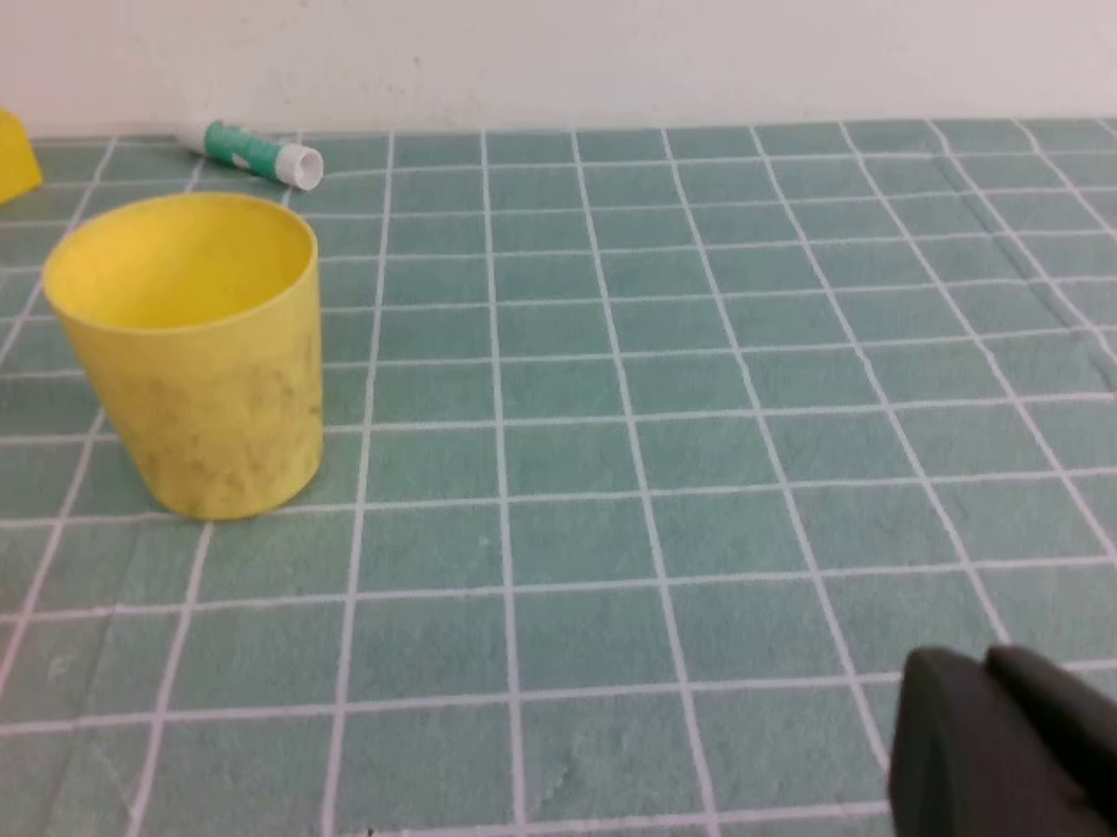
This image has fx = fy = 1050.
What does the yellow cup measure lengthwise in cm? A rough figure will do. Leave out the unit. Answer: 10
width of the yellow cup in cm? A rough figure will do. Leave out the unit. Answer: 7
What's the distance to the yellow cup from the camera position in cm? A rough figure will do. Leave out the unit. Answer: 29
